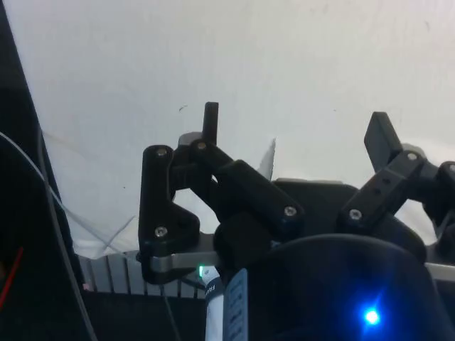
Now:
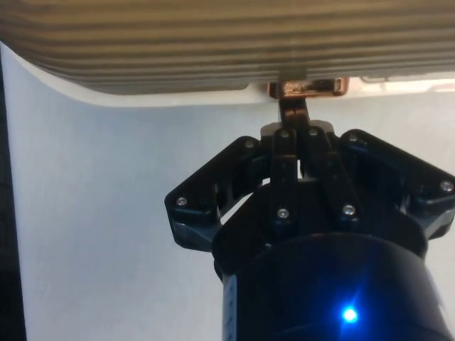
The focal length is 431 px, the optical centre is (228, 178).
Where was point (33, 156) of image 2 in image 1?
out of view
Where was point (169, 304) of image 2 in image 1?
[143, 65]
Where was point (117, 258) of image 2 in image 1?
[92, 24]
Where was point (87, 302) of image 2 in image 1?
[75, 67]
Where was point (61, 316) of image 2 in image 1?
[57, 81]
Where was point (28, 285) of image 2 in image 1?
[23, 54]
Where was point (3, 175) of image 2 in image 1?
out of view
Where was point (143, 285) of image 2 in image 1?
[119, 48]
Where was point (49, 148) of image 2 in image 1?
out of view
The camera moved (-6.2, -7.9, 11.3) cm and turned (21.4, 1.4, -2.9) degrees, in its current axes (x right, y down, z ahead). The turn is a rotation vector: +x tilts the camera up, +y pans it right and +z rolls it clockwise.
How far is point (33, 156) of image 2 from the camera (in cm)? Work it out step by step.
Match in image 1: out of view, so can't triangulate
Depth ≈ 43.5 cm
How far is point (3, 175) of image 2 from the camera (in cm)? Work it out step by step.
Match in image 1: out of view, so can't triangulate
Depth ≈ 134.0 cm
